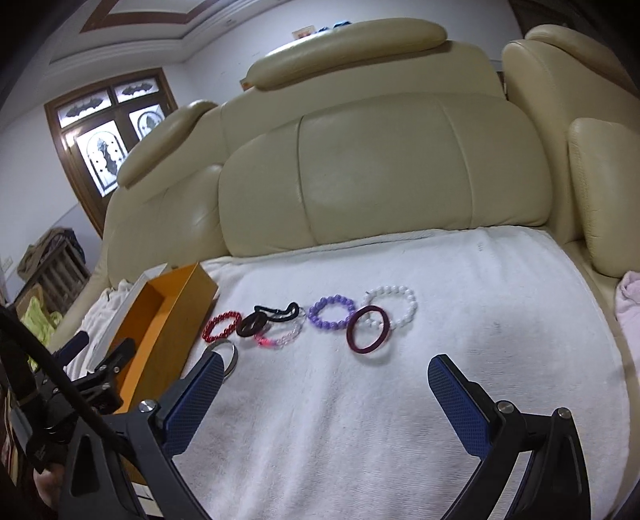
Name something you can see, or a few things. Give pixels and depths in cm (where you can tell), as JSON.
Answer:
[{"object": "silver cuff", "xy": [229, 357], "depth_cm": 29.2}, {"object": "orange box", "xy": [160, 332], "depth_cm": 28.5}, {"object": "clear-pink bracelet", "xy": [280, 338]}, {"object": "white bead bracelet", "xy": [394, 306]}, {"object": "purple bead bracelet", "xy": [332, 313]}, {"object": "pink cloth", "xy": [630, 296]}]

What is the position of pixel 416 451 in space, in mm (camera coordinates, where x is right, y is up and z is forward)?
(75, -135, 153)

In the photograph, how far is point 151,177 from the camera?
0.671m

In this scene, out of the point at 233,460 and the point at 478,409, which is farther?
the point at 233,460

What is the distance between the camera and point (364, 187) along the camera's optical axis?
0.368 meters

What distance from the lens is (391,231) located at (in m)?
0.383

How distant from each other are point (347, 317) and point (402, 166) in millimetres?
252

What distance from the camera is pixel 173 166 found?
628 mm

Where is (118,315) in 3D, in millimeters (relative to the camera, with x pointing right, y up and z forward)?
(-543, -86, 479)

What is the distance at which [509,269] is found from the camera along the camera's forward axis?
25.3 cm

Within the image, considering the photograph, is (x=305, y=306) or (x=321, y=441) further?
(x=305, y=306)

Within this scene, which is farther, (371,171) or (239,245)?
(239,245)

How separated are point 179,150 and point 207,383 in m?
0.810

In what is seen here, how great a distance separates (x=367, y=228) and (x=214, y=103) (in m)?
0.736

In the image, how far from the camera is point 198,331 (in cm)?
35.7

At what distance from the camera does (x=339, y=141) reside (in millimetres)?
370

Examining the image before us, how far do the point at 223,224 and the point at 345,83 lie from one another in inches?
16.91

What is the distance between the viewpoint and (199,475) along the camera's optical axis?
0.588 feet
